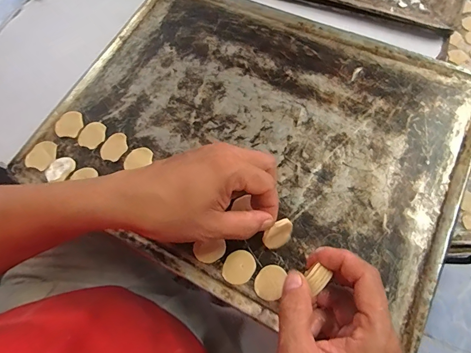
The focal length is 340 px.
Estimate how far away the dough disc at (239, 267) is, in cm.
32.3
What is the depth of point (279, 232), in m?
0.319
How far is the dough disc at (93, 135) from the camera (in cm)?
39.2
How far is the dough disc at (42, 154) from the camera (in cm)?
38.2
